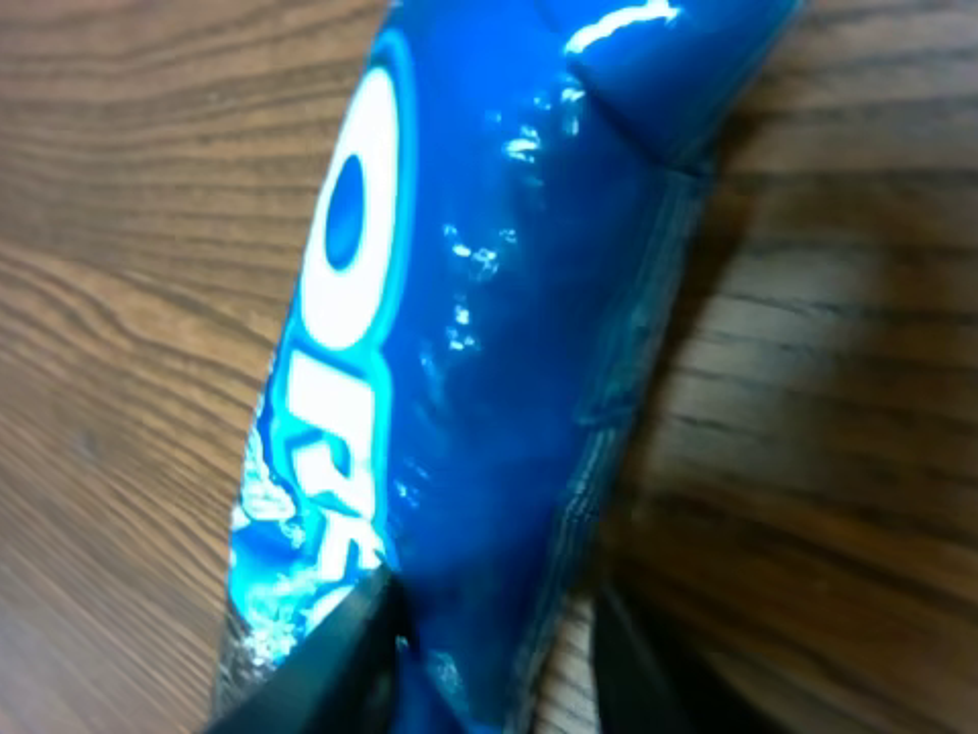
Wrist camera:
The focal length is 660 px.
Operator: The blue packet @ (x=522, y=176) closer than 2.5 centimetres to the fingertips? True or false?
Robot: false
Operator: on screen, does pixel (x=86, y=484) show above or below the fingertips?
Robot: above
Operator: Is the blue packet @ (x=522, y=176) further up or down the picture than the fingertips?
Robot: up
